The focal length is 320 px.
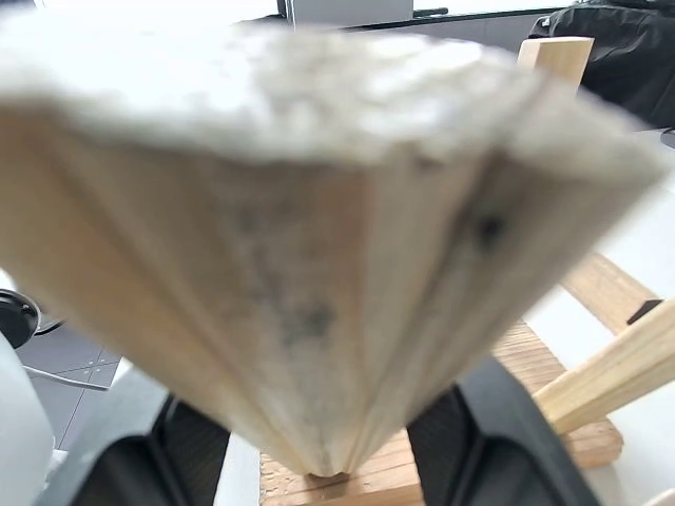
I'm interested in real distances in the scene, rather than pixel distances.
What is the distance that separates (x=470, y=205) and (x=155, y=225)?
0.040 meters

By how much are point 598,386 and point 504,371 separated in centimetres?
15.2

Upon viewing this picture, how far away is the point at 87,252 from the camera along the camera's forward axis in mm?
41

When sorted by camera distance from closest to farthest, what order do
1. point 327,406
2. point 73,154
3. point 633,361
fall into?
point 73,154, point 327,406, point 633,361

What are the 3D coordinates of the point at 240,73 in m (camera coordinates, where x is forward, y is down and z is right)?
(0.042, -0.026, -0.011)

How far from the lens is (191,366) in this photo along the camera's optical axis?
0.056 metres

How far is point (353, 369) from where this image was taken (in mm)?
57

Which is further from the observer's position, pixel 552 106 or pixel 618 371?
pixel 618 371

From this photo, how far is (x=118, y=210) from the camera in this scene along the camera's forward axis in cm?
4.0

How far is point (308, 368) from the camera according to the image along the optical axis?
0.056 meters

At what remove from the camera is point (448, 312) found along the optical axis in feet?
0.160

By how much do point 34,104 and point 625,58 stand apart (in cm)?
103.1

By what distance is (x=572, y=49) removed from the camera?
0.610 ft

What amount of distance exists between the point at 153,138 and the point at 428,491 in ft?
0.273

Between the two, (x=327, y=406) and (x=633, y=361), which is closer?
(x=327, y=406)

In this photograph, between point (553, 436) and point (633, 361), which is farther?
point (633, 361)

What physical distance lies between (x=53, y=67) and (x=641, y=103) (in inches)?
41.24

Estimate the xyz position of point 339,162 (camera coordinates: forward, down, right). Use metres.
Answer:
(0.037, -0.013, 0.001)

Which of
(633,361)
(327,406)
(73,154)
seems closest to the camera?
(73,154)

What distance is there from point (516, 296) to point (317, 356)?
1.26 inches

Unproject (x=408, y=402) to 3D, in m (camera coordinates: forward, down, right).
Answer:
(0.067, 0.027, 0.017)

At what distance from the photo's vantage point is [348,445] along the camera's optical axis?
7.9 cm

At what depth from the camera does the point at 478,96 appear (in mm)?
42
